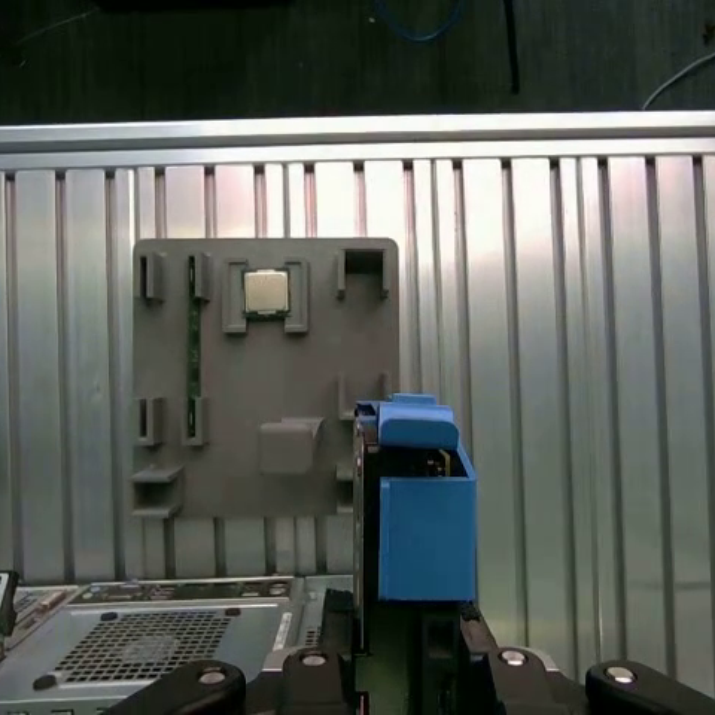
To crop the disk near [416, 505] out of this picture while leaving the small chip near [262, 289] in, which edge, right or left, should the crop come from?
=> right
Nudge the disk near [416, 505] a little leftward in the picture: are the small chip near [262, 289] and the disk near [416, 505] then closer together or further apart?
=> closer together
